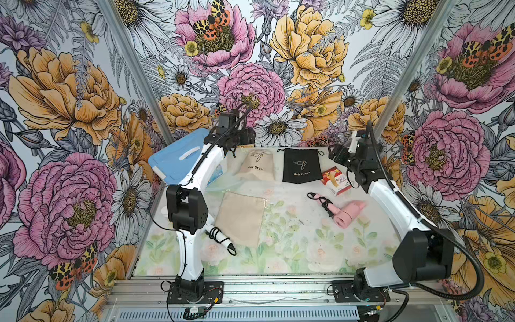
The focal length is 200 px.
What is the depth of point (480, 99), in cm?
63.3
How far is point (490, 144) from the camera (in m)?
0.61
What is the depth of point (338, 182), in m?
1.04
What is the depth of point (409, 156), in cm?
93.5
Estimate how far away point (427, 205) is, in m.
0.84
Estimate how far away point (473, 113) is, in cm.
65.6
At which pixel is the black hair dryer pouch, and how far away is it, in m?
(302, 164), 1.156 m
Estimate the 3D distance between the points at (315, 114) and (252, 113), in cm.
34.6
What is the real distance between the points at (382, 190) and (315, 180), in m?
0.51
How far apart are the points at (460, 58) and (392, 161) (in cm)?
49.9
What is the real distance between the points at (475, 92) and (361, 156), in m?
0.41
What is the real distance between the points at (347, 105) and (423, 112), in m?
0.33
